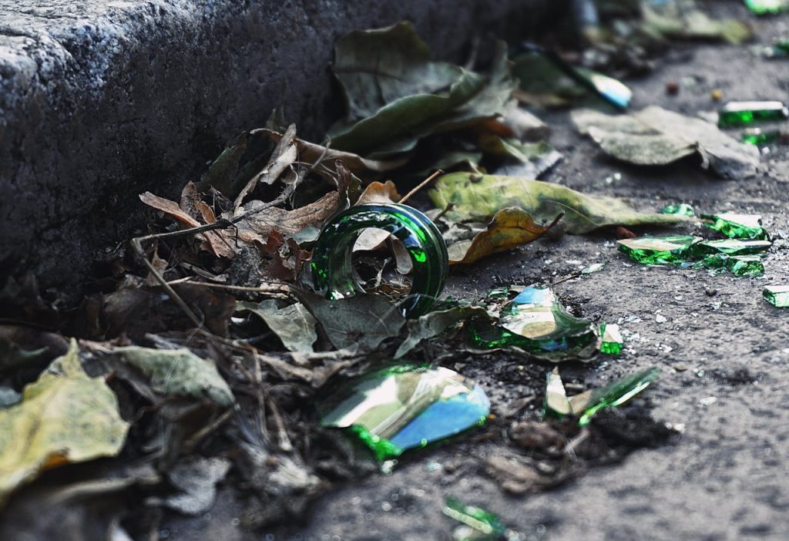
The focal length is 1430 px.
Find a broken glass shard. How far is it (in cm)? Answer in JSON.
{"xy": [404, 407], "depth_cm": 26.3}
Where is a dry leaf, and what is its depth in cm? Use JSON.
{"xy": [497, 236], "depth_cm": 32.9}
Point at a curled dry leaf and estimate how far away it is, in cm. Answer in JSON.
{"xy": [536, 203], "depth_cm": 35.1}
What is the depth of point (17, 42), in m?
0.28
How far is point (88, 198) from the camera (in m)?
0.30
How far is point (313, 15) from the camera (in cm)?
37.2
